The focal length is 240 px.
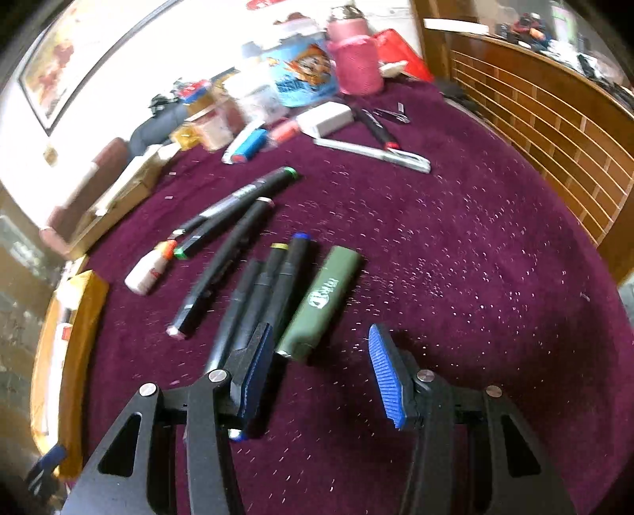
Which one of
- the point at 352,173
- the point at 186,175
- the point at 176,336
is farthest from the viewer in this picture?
the point at 186,175

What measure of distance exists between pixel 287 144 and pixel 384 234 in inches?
8.41

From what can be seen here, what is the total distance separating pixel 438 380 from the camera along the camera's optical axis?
0.071 m

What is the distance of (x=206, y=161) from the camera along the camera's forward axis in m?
0.368

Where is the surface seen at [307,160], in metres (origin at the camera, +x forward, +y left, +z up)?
(0.262, 0.013, 0.124)

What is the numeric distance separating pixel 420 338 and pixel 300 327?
2.82 inches

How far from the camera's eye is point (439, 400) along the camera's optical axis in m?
0.062

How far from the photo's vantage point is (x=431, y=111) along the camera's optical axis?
22.5 centimetres

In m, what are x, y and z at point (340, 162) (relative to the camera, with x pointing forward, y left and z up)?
(0.242, -0.024, 0.112)

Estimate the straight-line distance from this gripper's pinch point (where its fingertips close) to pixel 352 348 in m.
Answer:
0.024

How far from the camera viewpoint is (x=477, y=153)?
173mm

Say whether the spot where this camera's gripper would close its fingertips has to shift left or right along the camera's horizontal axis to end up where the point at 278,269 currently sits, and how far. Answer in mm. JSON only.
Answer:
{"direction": "left", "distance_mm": 30}

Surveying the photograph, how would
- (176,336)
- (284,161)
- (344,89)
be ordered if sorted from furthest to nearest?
(344,89) → (284,161) → (176,336)

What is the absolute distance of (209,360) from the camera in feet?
0.491

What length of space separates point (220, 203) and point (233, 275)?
0.104 metres

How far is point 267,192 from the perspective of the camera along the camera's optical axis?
237 mm

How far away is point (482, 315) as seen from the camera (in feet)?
0.401

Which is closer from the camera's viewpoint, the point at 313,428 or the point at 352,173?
the point at 313,428

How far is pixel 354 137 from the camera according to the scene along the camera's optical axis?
0.860 feet

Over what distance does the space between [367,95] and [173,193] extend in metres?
0.363

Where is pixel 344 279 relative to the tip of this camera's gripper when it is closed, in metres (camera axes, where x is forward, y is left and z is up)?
(0.026, -0.015, 0.029)

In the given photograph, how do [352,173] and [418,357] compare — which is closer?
[418,357]

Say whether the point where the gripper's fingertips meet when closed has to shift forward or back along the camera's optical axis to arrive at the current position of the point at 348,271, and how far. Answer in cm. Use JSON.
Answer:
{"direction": "forward", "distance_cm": 2.7}

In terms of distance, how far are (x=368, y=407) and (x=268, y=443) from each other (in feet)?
0.211

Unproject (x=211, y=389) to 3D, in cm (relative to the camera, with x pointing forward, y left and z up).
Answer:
(6.7, 3.5, -4.0)

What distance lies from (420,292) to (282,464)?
0.137 m

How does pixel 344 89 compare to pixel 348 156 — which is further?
pixel 344 89
